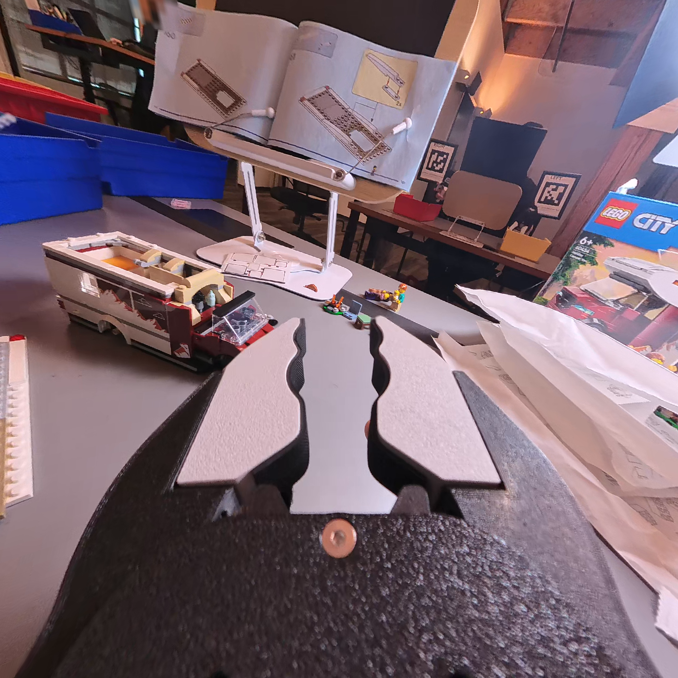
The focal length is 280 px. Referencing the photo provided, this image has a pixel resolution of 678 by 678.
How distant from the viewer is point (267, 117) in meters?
0.345

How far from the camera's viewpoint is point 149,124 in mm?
2887

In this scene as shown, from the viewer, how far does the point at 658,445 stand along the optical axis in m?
0.217

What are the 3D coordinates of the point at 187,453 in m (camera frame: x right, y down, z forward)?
(-0.036, 0.027, 0.068)

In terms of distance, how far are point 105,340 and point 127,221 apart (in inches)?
13.60

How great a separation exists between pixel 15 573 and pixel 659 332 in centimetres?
55.4

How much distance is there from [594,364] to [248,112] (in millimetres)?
449

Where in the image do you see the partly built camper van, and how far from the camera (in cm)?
(147, 293), 21.1 cm

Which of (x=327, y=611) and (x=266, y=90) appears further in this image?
(x=266, y=90)

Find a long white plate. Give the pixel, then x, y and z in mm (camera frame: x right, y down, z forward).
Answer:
(15, 422), at (-192, 49, 168)

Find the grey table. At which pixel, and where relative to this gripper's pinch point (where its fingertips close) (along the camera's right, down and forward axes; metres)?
[91, 403], offset (-0.167, 0.052, 0.048)

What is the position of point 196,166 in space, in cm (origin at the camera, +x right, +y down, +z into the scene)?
(-33.2, -40.2, 66.4)

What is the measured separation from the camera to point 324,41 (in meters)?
0.310

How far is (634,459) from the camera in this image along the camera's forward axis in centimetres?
23.1

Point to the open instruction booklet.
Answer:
(293, 91)

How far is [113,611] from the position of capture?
0.042 m

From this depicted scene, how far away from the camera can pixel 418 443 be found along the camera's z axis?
70 millimetres

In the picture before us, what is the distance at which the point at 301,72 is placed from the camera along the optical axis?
1.052ft

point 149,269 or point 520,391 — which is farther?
point 520,391

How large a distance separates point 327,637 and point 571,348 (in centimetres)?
29.2
